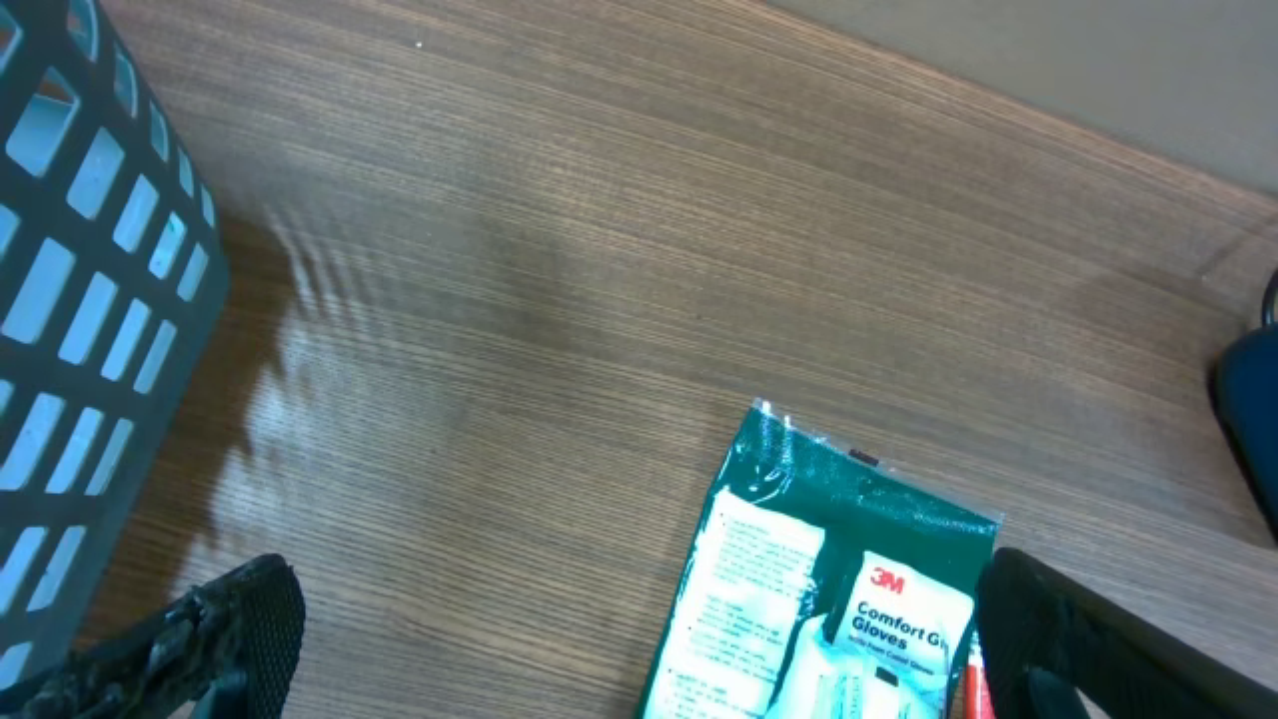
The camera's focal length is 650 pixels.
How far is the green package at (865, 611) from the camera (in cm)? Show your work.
Actual size ~ 13.3 cm
Endpoints: (689, 555), (967, 644)
Size in the image = sqrt((967 - 689)**2 + (644 - 555)**2) = 292 px
Distance from the camera = focal length * actual size / size in the image = 650 * 13.3 / 292 = 29.6 cm
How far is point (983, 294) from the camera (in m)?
0.362
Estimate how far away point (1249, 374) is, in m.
0.347
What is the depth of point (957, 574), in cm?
29.9
